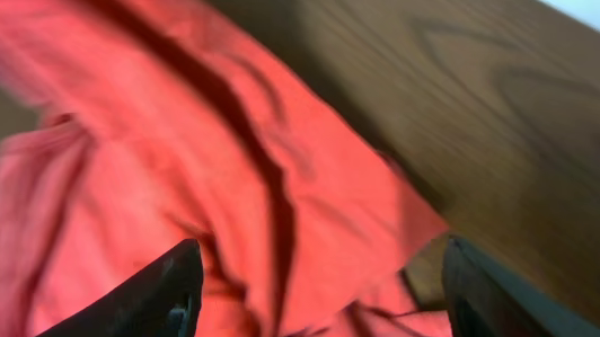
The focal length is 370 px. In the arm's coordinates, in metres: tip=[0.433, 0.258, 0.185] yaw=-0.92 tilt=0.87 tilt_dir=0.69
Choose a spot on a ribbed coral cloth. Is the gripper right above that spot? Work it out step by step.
Ribbed coral cloth: at (188, 145)
Going straight down, the gripper lands at: (331, 289)
Gap right in the image ≈ -0.101 m
Gap up in the image ≈ 0.093 m
Image right, in the arm's axes = (cos(yaw), sin(yaw)) = (cos(-0.92), sin(-0.92)) = (0.606, -0.796)
Image up, in the arm's axes = (-sin(yaw), cos(yaw)) = (0.796, 0.606)
Move = gap right × image right + gap up × image up = -0.101 × (0.606, -0.796) + 0.093 × (0.796, 0.606) = (0.013, 0.137) m
New position = tip + move = (0.433, 0.258) + (0.013, 0.137) = (0.446, 0.395) m
Distance to move = √(0.013² + 0.137²) = 0.138 m
Lined up (within 0.02 m)? 0.138 ≥ 0.02, so no
